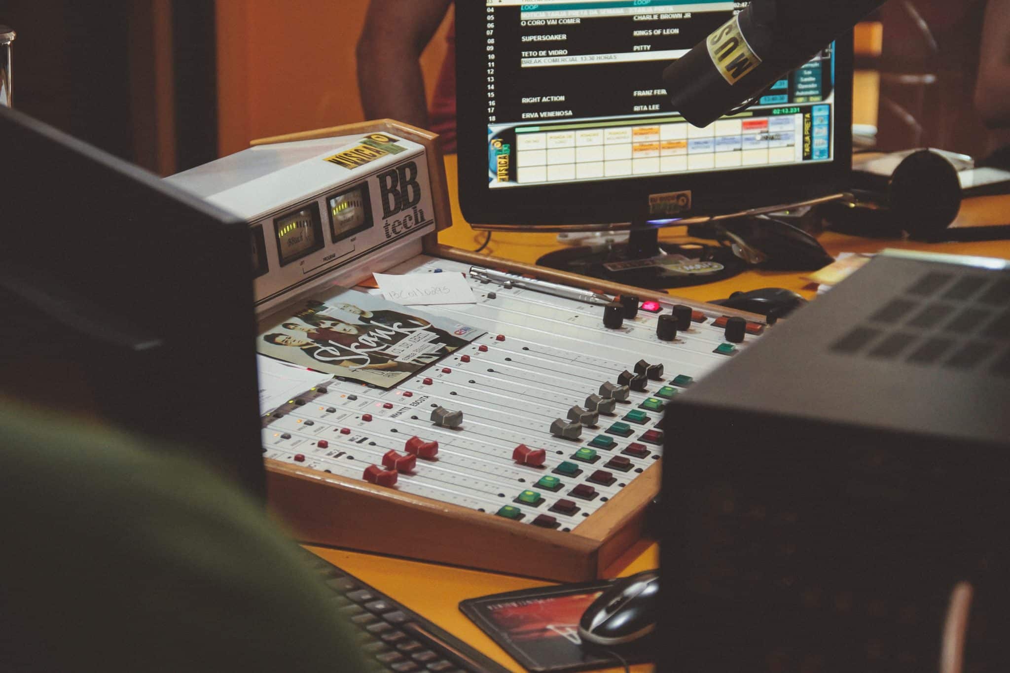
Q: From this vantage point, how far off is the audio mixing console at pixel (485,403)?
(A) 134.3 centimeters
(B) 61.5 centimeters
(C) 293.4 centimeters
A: (A) 134.3 centimeters
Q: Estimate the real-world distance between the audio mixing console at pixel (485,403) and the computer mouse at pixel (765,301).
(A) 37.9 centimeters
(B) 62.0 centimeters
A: (A) 37.9 centimeters
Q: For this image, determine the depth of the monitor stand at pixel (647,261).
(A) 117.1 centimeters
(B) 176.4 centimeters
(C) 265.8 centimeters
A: (B) 176.4 centimeters
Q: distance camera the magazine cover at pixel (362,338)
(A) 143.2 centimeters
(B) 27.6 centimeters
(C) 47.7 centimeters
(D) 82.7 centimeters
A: (A) 143.2 centimeters
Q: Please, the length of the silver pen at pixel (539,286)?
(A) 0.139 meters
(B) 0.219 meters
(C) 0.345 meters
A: (A) 0.139 meters
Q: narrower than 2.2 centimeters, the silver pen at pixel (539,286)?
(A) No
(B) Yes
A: (B) Yes
